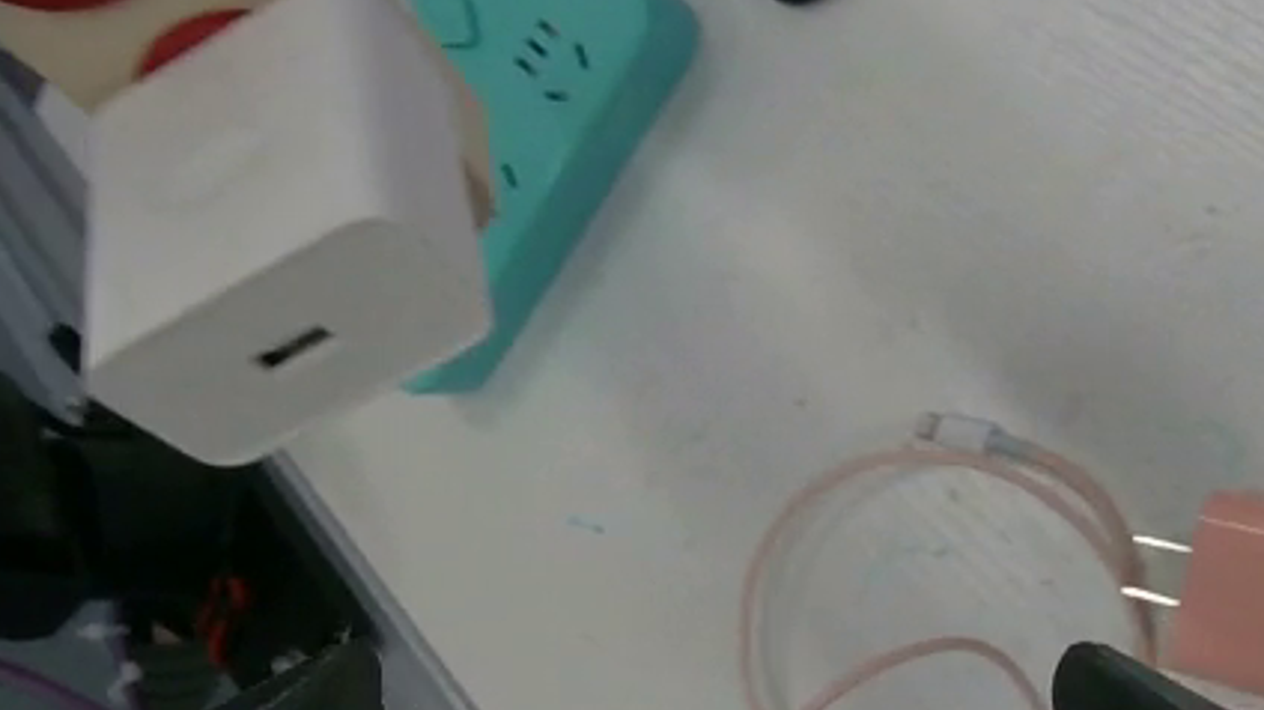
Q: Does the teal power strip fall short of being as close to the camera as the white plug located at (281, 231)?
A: yes
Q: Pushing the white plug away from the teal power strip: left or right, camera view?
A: left
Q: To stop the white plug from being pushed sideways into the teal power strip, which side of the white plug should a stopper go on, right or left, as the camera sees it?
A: right
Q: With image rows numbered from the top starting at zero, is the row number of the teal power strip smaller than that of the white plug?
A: yes
